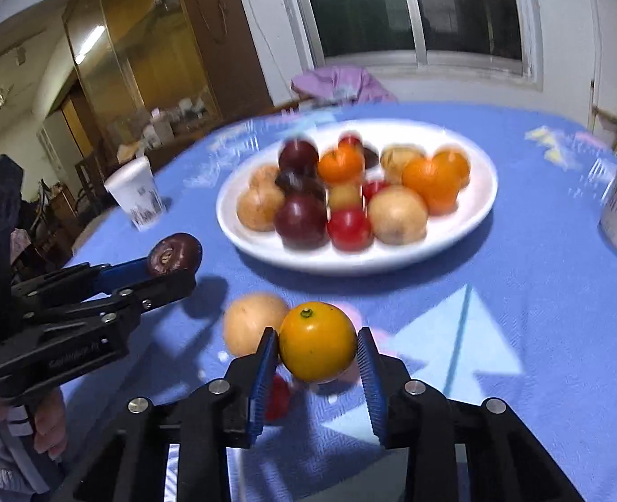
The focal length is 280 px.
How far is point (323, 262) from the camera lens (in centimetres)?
15.7

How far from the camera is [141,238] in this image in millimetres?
325

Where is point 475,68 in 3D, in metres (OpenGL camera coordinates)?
(0.767, 0.877, -0.912)

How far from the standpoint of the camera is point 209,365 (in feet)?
0.54

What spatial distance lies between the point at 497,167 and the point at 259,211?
0.26 metres

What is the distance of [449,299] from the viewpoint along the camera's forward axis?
0.16m

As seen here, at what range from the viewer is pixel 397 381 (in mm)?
77

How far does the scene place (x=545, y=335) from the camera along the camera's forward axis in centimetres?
11.6

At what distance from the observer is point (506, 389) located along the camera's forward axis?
10.5 cm

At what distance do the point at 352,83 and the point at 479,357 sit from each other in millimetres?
1046

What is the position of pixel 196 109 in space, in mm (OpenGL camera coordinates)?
(-662, 836, -1383)

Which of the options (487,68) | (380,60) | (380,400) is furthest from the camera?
(380,60)

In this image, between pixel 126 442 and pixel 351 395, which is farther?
pixel 351 395

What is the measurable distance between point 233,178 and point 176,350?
0.591 ft

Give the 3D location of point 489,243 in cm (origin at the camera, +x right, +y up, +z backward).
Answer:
(14.0, 0.7, -18.1)

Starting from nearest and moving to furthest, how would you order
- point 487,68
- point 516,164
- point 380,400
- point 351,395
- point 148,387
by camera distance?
1. point 380,400
2. point 351,395
3. point 148,387
4. point 516,164
5. point 487,68

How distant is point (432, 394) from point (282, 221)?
0.500 ft

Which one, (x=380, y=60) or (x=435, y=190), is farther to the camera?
(x=380, y=60)

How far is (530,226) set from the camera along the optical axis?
0.18 m

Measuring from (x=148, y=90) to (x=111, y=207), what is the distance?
838 millimetres

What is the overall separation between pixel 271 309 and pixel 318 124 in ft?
1.30

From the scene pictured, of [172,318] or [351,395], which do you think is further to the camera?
[172,318]

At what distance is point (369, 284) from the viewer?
183 mm
